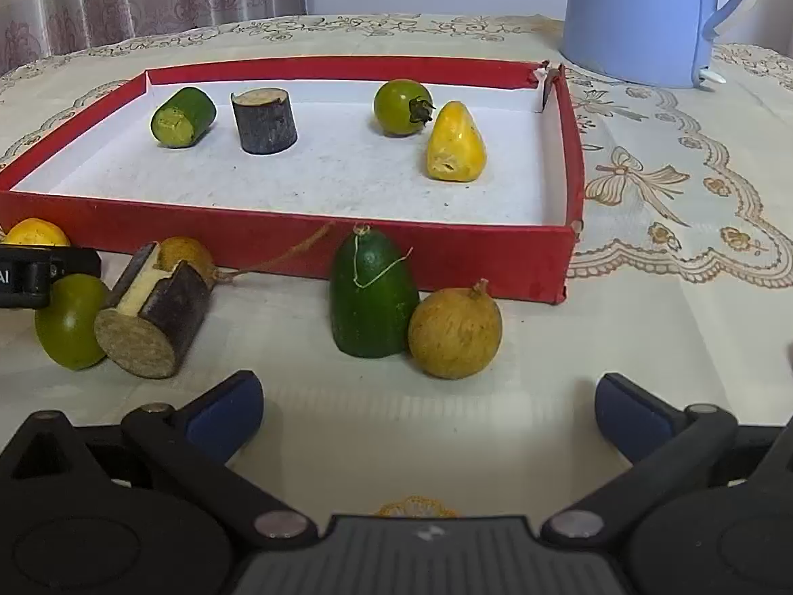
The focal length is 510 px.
direction to move the yellow fruit at (457, 149) to reach the blue kettle, left or right: right
Pushing the green avocado-like fruit at (77, 295) to the blue kettle moves it, in depth from the camera, farther
The yellow fruit at (457, 149) reaches the dark green fruit at (374, 295) after moving, by the camera's directions, 3.1 centimetres left, 6.4 centimetres down and 8.7 centimetres back.
In image terms, the vertical direction the blue kettle must move to reach the yellow fruit at (457, 149) is down.
